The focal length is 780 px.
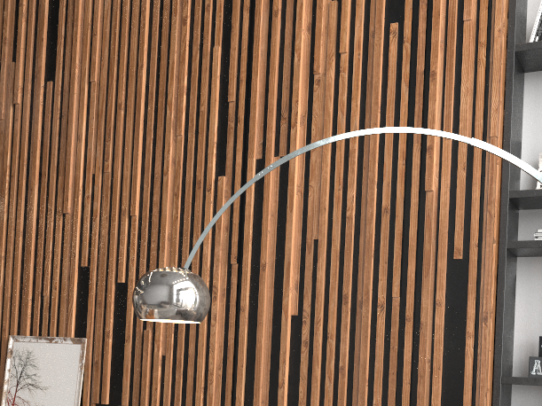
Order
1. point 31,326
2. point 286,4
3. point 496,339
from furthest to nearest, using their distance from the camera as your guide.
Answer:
point 31,326, point 286,4, point 496,339

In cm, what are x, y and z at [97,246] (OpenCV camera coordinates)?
(-122, 31, 544)

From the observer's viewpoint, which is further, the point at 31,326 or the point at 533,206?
the point at 31,326

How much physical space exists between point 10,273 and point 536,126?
12.4ft

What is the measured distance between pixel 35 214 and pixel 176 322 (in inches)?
112

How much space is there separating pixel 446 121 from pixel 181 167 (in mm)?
1755

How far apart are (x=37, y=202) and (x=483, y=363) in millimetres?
3432

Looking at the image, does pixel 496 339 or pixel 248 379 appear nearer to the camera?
pixel 496 339

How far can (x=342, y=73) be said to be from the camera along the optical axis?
4.81m

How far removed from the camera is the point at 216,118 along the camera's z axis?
5180 millimetres

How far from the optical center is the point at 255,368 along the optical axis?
4662 millimetres

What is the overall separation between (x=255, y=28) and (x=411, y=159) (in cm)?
138

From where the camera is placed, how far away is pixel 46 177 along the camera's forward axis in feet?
18.9

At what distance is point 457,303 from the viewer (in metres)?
4.23

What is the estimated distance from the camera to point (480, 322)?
13.6 feet

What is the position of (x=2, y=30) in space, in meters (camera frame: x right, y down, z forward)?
(-2.08, -1.31, 6.27)

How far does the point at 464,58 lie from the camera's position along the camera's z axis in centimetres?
450

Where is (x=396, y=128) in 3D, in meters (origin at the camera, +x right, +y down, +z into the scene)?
(0.51, -0.29, 3.27)

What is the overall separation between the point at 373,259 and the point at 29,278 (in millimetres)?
2630

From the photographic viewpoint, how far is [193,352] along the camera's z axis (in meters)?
4.91

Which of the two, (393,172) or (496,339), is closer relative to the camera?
(496,339)

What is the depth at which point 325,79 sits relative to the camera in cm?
487

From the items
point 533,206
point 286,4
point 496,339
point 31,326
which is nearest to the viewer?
point 496,339
